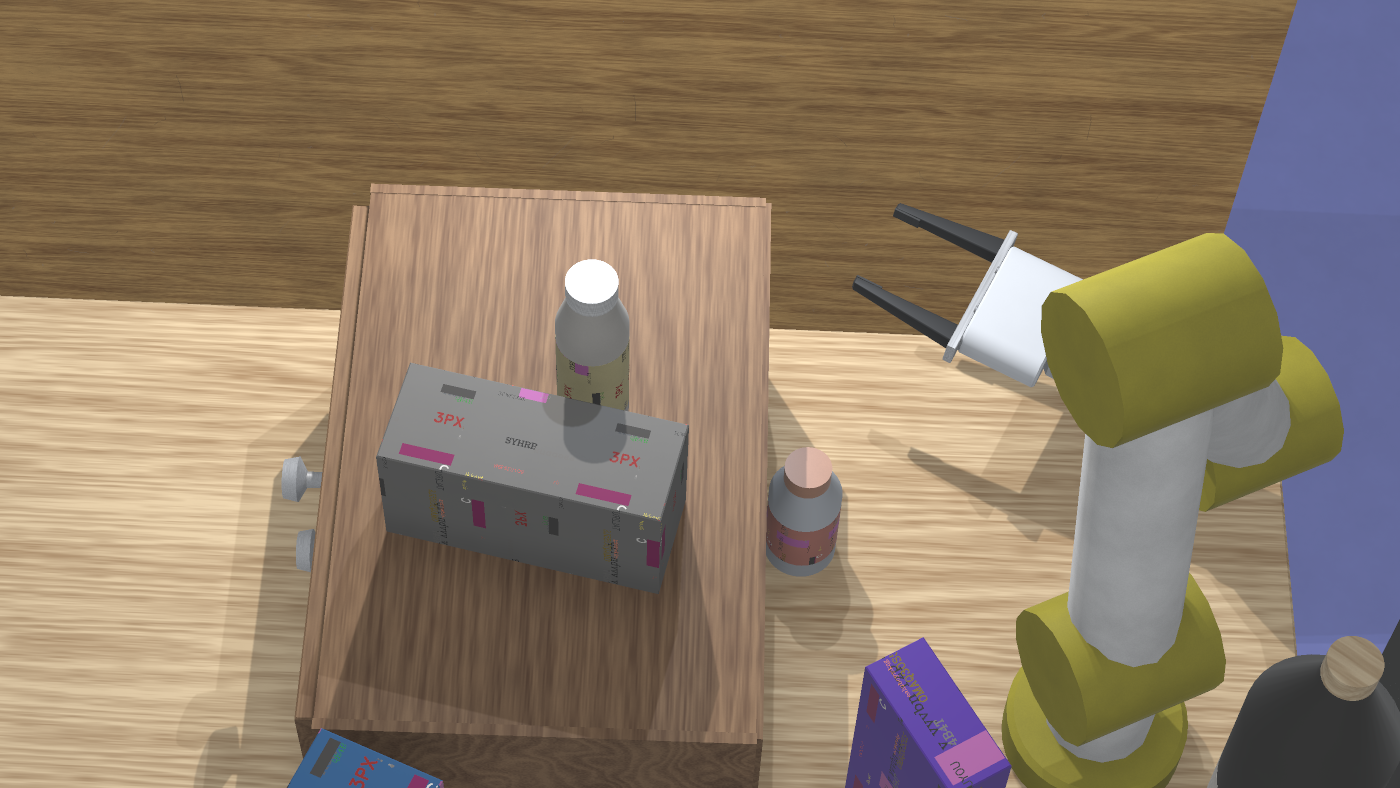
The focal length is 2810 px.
What's nearer the camera in this picture, the box located at (533,477) or the point at (963,517)? Answer in a sentence.
The box located at (533,477) sits closer.

Between the bottle located at (803,513) and the point at (341,140), what's closest to the camera? Answer in a sentence.
That's the bottle located at (803,513).

Compute the depth of the point at (564,768) in camera coordinates. No need to be exact. Tell me briefly.
Maybe 1.6 meters.

